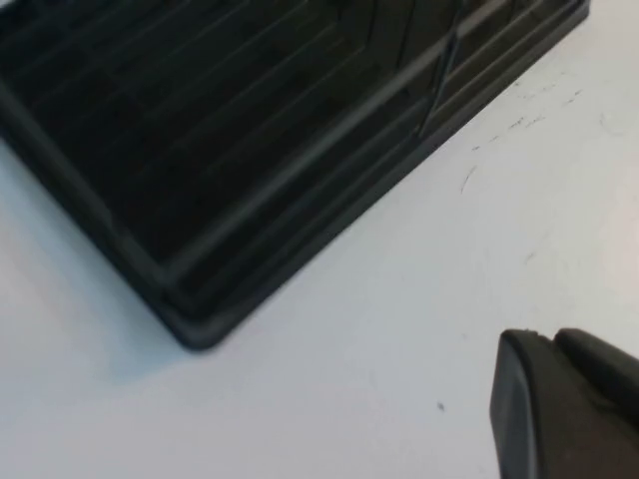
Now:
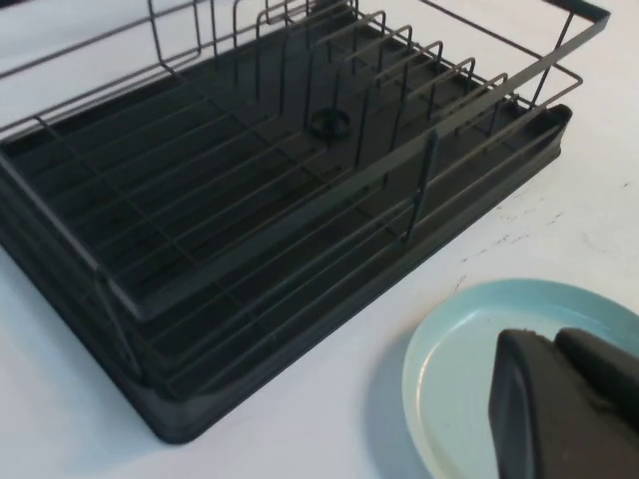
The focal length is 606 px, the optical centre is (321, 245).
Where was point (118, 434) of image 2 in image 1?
[143, 343]
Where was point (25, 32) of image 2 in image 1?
out of view
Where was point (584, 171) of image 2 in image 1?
[609, 36]
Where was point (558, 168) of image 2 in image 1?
[584, 35]
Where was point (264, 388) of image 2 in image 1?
[279, 294]
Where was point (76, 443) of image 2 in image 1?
[104, 353]
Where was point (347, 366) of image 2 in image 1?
[359, 269]
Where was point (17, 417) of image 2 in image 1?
[41, 330]
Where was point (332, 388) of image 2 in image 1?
[345, 292]
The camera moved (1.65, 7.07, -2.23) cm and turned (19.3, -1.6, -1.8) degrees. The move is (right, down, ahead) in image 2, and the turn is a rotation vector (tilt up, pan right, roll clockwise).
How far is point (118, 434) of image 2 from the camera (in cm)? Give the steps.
Match in image 1: (143, 343)
Lens distortion: small
With the camera's turn undone = (143, 343) rotated by (-19.3, 1.6, 1.8) degrees = (134, 565)
Disparity in y = 565 − 434 = 131 px
Pixels from centre = 565 − 245 = 320 px
Depth = (focal length × move down − pixels from centre × move ahead) ÷ disparity = (606 × 7.07 − 320 × (-2.23)) ÷ 131 = (4284.42 − (-713.6)) ÷ 131 = 4998.02 ÷ 131 = 38.2 cm
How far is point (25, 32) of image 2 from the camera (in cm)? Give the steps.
Match in image 1: out of view, so can't triangulate
Depth ≈ 65.0 cm
